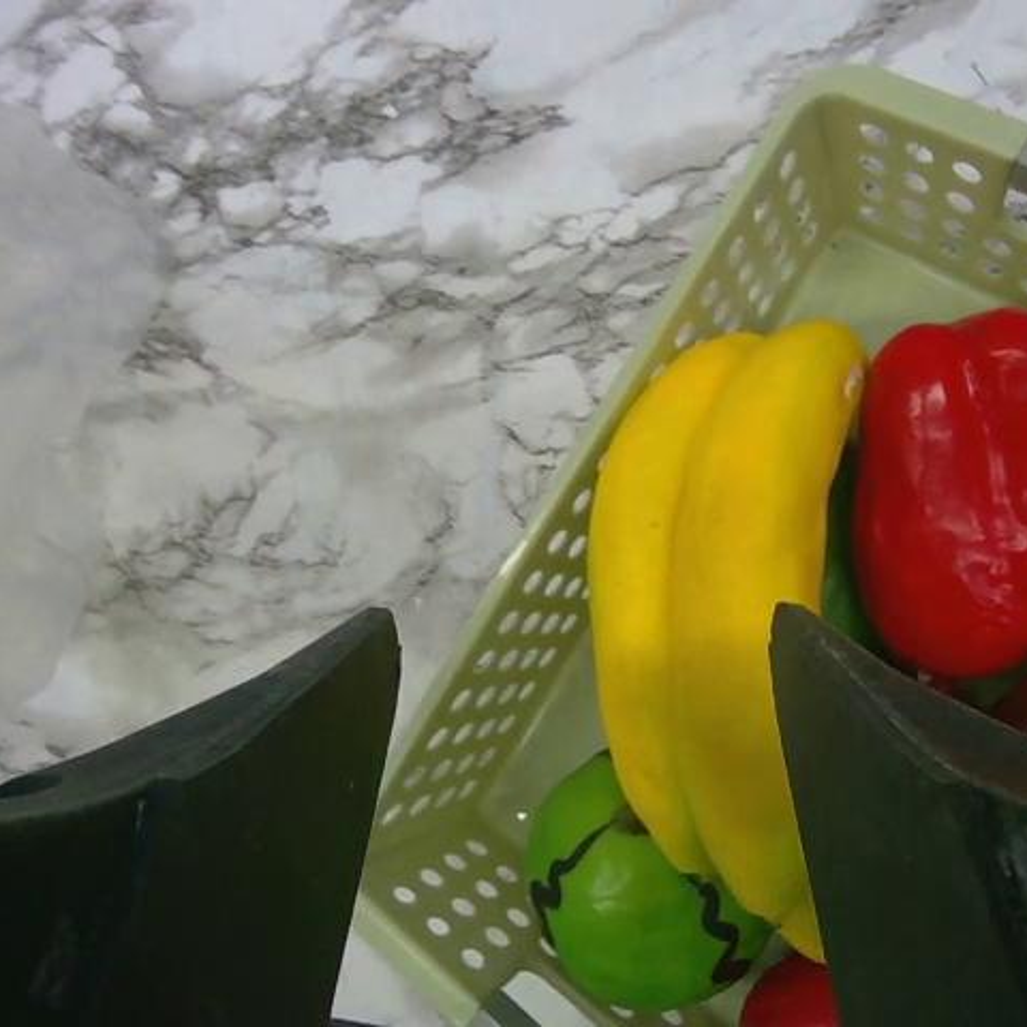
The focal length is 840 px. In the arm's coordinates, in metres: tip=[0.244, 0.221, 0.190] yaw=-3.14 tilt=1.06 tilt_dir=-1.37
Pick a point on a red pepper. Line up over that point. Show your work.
Red pepper: pixel (985, 503)
Spot straight below the gripper: (669, 633)
Gap right in the picture ≈ 0.072 m
Gap up in the picture ≈ 0.029 m
Picture right, in the arm's axes = (cos(yaw), sin(yaw)) = (cos(-3.14), sin(-3.14)) = (-1.000, -0.002)
Picture up, in the arm's axes = (-sin(yaw), cos(yaw)) = (0.002, -1.000)
Move = gap right · picture right + gap up · picture up = 0.072 · (-1.000, -0.002) + 0.029 · (0.002, -1.000) = (-0.072, -0.029) m
Goal = tip + move = (0.244, 0.221) + (-0.072, -0.029) = (0.172, 0.192) m
Distance to move = √((-0.072)² + (-0.029)²) = 0.078 m
Lined up already (within 0.02 m)? 0.078 ≥ 0.02, so no
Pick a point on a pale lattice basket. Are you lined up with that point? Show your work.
Pale lattice basket: pixel (546, 621)
Spot straight below the gripper: (669, 633)
Gap right in the picture ≈ -0.064 m
Gap up in the picture ≈ 0.006 m
Picture right, in the arm's axes = (cos(yaw), sin(yaw)) = (cos(-3.14), sin(-3.14)) = (-1.000, -0.002)
Picture up, in the arm's axes = (-sin(yaw), cos(yaw)) = (0.002, -1.000)
Move = gap right · picture right + gap up · picture up = -0.064 · (-1.000, -0.002) + 0.006 · (0.002, -1.000) = (0.064, -0.006) m
Goal = tip + move = (0.244, 0.221) + (0.064, -0.006) = (0.308, 0.215) m
Distance to move = √(0.064² + (-0.006)²) = 0.064 m
Lined up (within 0.02 m)? 0.064 ≥ 0.02, so no
